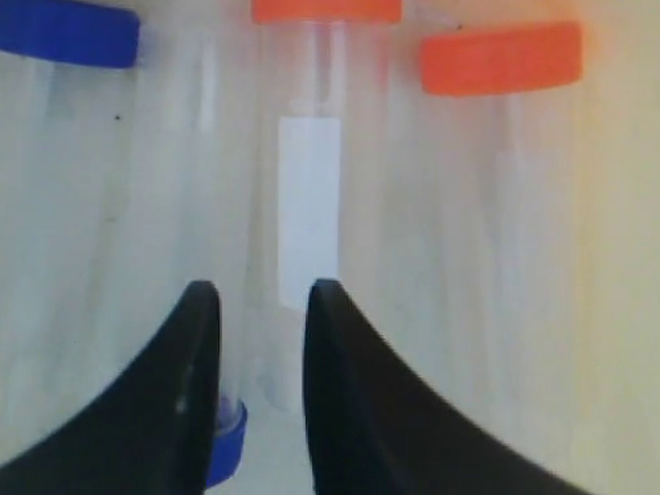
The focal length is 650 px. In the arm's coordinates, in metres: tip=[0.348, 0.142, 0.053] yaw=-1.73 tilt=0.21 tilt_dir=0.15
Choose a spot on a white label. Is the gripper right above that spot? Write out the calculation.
White label: pixel (310, 183)
Where the gripper would land: (275, 246)
Gap right in the image ≈ 0.008 m
Gap up in the image ≈ 0.018 m
Image right, in the arm's axes = (cos(yaw), sin(yaw)) = (cos(-1.73), sin(-1.73)) = (-0.159, -0.987)
Image up, in the arm's axes = (-sin(yaw), cos(yaw)) = (0.987, -0.159)
Move = gap right × image right + gap up × image up = 0.008 × (-0.159, -0.987) + 0.018 × (0.987, -0.159) = (0.016, -0.011) m
Goal = tip + move = (0.348, 0.142) + (0.016, -0.011) = (0.364, 0.131) m
Length of the move = √(0.016² + (-0.011)²) = 0.019 m
Lined up (within 0.02 m)? 0.019 < 0.02, so yes
